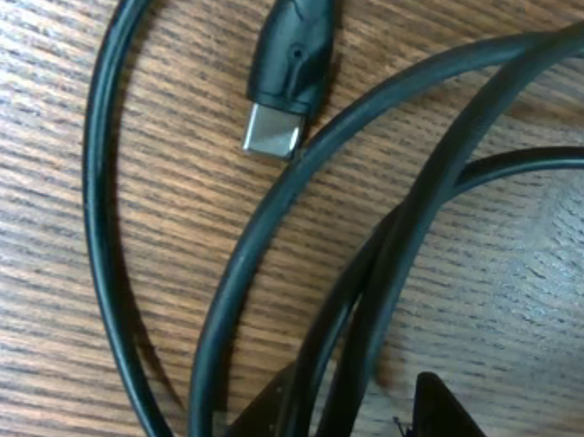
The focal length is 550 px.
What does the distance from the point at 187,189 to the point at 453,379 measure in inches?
2.43

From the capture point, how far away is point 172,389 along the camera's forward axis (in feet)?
0.313

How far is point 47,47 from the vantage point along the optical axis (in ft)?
0.257

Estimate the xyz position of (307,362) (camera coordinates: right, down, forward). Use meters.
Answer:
(0.003, 0.023, 0.089)

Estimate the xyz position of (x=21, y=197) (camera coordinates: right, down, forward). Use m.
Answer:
(-0.038, -0.003, 0.084)

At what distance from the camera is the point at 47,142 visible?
0.082 meters

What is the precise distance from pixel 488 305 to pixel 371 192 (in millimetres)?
33

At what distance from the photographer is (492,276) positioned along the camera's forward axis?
0.324 ft

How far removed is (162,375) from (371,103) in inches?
2.21

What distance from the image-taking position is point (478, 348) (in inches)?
4.05

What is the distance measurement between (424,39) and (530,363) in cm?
6.8

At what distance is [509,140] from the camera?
9.1 cm

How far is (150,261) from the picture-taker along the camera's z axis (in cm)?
8.9

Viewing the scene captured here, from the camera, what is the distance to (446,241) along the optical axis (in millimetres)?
95

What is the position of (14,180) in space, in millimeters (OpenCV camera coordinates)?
(-39, -5, 83)

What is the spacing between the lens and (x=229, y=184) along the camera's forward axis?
87 mm

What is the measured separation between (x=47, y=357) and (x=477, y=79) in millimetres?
82

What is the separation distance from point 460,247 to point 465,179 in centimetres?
1.5
